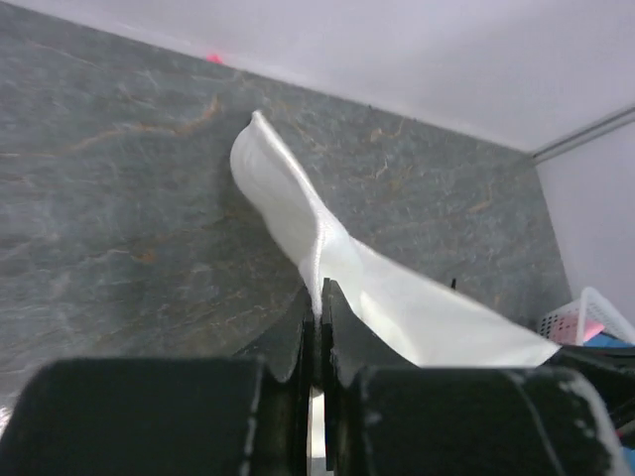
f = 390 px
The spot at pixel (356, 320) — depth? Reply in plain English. 4.0 in, roughly.
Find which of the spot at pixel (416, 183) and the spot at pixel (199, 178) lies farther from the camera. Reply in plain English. The spot at pixel (416, 183), it's more distant.
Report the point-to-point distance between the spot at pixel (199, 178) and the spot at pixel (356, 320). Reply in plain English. Around 15.5 in, point to point.
